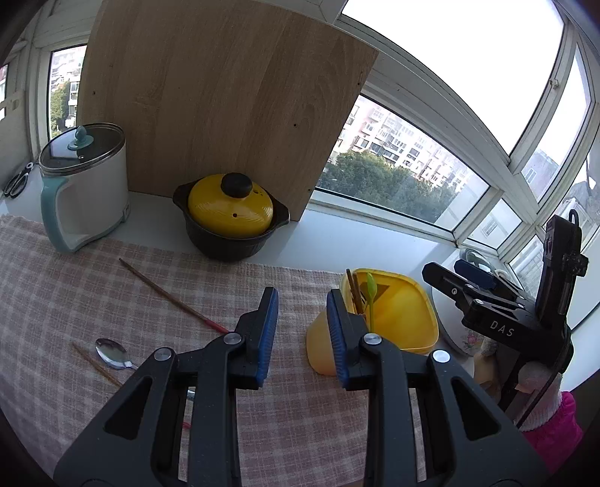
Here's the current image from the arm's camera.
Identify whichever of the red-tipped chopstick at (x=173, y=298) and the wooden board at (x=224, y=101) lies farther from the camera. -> The wooden board.
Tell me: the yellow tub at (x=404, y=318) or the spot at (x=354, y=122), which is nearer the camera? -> The yellow tub at (x=404, y=318).
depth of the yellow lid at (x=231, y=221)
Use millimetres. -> 326 millimetres.
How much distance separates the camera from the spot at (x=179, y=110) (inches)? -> 12.7 inches.
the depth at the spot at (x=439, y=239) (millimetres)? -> 836 millimetres.
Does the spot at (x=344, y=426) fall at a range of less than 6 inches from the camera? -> No.
